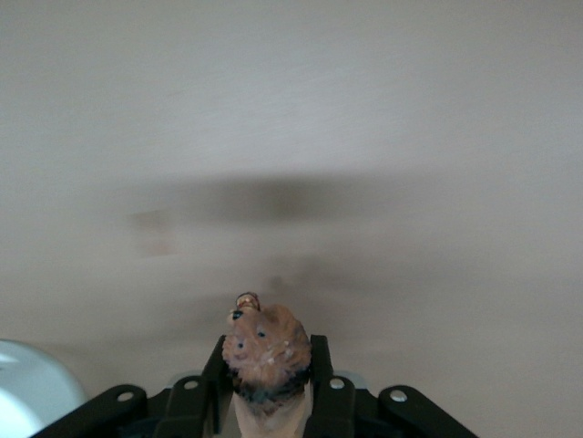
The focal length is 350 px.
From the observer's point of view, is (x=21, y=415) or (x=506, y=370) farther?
(x=506, y=370)

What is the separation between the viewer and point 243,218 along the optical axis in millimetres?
224

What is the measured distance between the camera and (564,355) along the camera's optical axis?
246mm

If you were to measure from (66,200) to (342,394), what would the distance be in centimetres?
20.4

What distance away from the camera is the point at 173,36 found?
205 millimetres

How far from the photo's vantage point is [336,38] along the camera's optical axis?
0.680 ft

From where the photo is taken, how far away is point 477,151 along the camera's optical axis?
220 mm

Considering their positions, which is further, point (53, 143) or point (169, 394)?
point (53, 143)

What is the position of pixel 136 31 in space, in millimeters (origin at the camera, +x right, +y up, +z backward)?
(-92, 111, -204)

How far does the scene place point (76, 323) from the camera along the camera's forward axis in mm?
234

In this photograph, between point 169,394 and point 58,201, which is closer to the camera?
point 169,394

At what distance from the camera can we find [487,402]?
251mm

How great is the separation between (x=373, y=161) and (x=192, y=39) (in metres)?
0.130

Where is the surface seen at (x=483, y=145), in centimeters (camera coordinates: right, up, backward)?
(11.8, 4.8, -22.0)

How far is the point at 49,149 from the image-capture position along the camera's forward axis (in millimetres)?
214

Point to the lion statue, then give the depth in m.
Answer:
[266, 350], 0.121 m

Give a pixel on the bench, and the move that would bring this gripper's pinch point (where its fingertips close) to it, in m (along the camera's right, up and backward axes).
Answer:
(291, 137), offset (0.009, 0.115, -0.052)

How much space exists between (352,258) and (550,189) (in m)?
0.135
